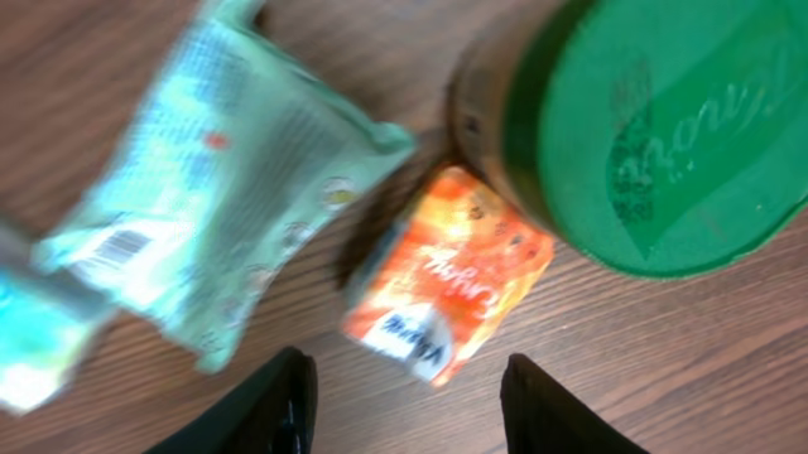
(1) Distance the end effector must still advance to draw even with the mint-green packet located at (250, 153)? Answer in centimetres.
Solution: 5.4 cm
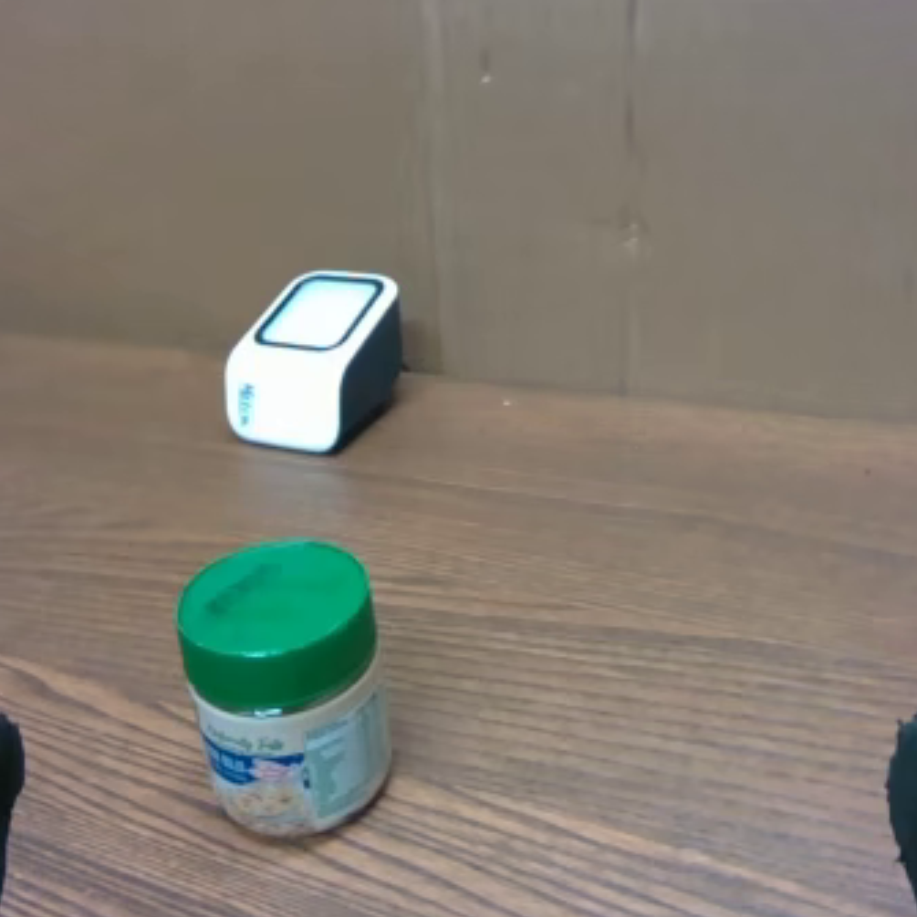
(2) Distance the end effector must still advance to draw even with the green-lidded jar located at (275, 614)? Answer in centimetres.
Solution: 16.8 cm
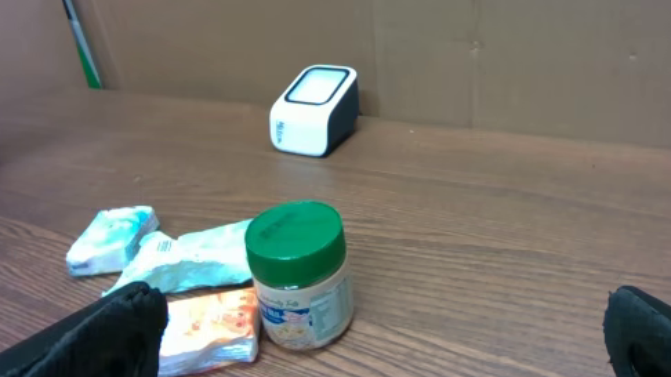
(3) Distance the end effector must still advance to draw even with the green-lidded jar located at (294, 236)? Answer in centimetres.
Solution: 16.9 cm
